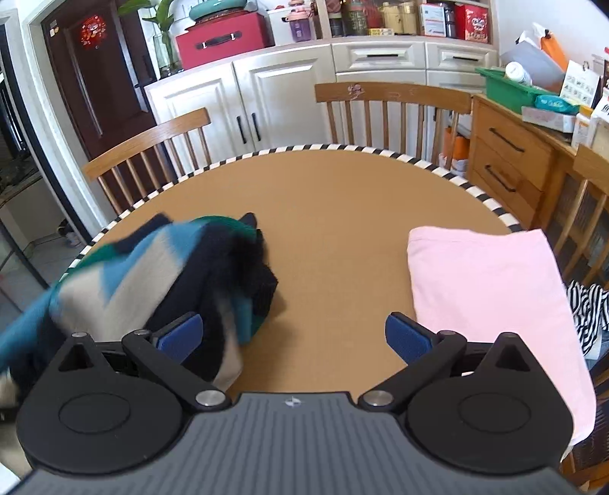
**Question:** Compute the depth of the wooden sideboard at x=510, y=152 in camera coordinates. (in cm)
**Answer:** I'd say 63.9 centimetres.

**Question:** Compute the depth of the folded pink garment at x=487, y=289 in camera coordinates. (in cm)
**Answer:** I'd say 27.1 centimetres.

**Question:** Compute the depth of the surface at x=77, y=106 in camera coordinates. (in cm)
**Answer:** I'd say 144.8 centimetres.

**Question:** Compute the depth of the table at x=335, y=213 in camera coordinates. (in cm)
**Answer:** I'd say 45.7 centimetres.

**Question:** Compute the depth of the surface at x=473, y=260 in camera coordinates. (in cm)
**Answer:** I'd say 30.4 centimetres.

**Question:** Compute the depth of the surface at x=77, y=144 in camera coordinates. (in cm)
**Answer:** I'd say 161.4 centimetres.

